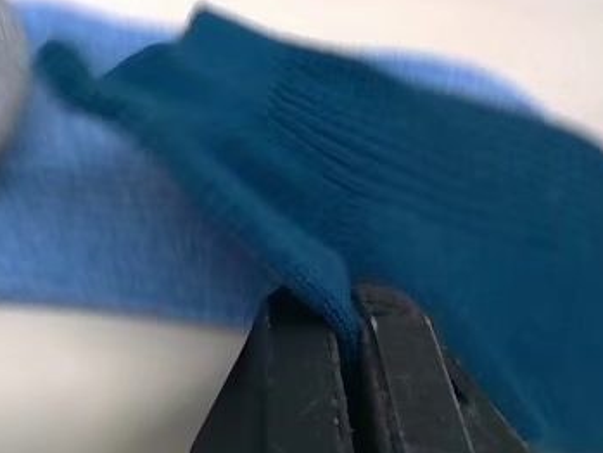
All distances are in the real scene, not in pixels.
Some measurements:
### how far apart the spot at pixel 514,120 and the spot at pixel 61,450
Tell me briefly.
Close to 110 millimetres.

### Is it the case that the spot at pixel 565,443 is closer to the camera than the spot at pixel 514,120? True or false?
true

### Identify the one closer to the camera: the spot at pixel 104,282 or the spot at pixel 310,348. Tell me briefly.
The spot at pixel 310,348 is the nearer one.

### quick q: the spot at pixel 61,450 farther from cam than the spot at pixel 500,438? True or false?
true

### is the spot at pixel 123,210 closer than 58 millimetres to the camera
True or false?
false

